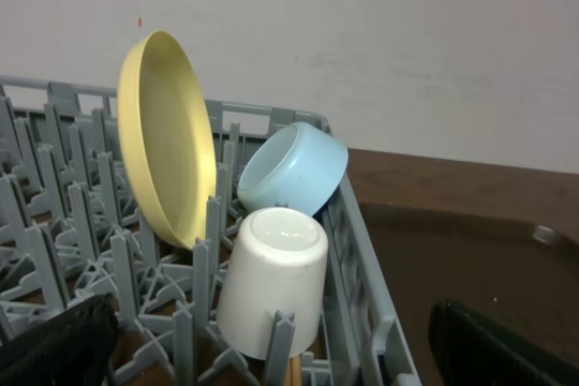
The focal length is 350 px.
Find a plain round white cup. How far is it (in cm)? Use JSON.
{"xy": [278, 266], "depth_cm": 20.7}
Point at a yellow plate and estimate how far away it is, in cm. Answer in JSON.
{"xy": [165, 132], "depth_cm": 32.5}
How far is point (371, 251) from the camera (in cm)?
22.6
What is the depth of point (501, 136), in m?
0.62
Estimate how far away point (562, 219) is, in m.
0.49
